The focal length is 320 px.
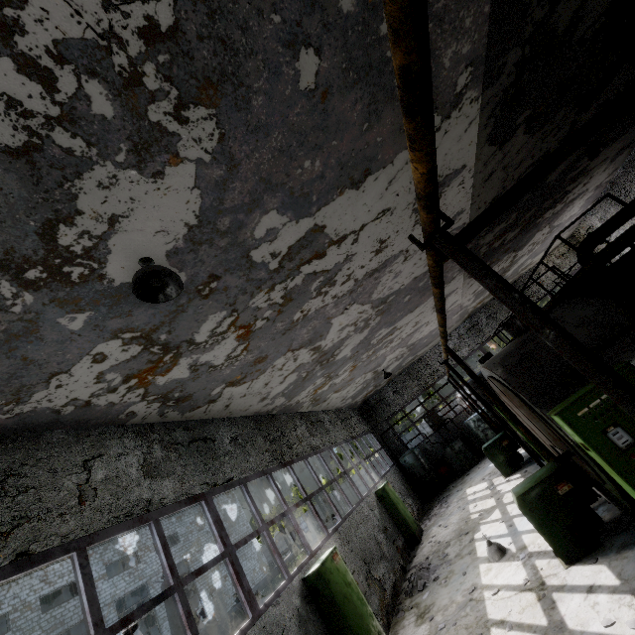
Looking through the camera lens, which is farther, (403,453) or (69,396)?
(403,453)

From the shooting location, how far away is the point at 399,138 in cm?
493

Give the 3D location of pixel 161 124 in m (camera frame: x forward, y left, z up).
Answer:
(2.98, 1.47, 1.81)

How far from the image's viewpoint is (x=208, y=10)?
8.47 feet

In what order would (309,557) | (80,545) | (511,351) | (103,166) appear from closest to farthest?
(103,166), (80,545), (511,351), (309,557)

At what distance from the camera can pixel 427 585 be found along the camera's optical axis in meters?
9.40

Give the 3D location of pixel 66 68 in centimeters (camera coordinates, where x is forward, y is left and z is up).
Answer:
(237, 187, 186)

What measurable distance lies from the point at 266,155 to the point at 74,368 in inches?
159

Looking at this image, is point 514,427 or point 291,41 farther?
point 514,427

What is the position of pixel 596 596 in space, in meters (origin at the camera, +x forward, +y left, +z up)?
(5.07, -4.46, -4.46)

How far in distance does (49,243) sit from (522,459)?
53.7ft

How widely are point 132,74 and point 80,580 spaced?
6101 millimetres

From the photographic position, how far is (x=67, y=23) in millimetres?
2215

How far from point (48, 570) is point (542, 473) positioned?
105 ft

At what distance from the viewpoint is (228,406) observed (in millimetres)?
8961

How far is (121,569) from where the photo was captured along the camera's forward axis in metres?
34.1

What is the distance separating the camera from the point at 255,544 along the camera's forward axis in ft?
126

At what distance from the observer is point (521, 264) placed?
59.6 ft

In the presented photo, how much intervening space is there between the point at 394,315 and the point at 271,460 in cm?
639

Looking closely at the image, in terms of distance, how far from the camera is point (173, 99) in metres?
2.89

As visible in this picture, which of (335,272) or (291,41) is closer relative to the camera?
(291,41)

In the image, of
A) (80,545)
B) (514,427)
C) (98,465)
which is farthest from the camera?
(514,427)

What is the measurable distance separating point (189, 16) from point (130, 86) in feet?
2.39
